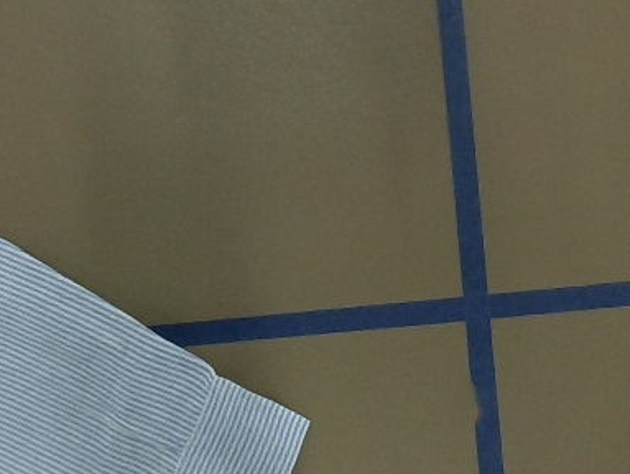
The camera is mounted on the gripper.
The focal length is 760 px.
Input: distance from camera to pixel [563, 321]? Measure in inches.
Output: around 12.3 inches
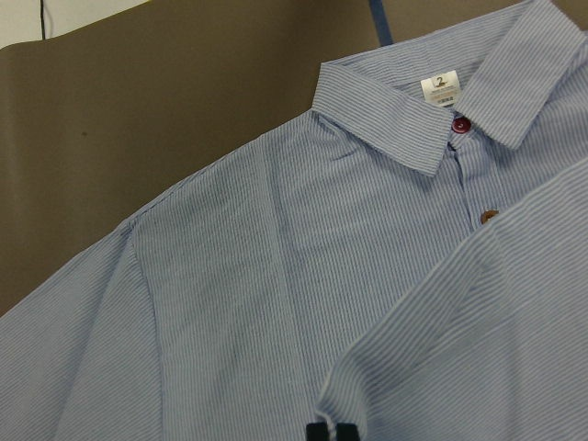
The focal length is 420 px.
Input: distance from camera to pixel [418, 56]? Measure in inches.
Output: around 12.8 inches
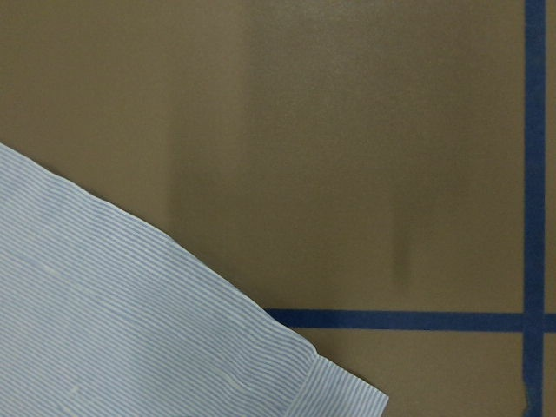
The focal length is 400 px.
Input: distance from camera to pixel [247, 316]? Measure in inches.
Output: around 8.4 inches
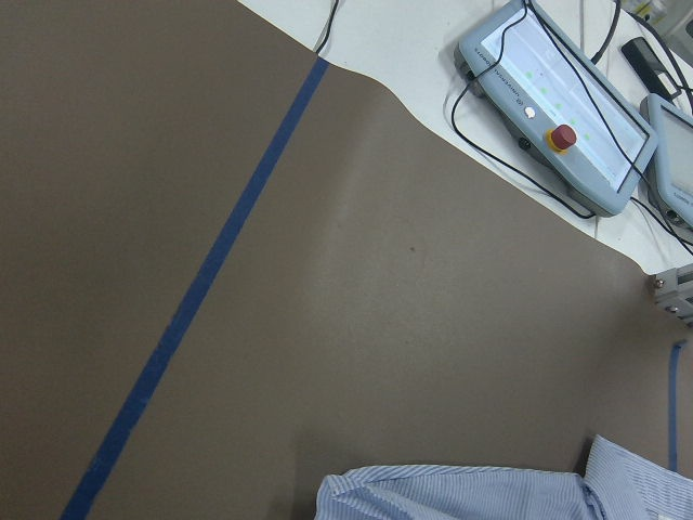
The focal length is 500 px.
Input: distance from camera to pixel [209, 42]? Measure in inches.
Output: around 14.0 inches
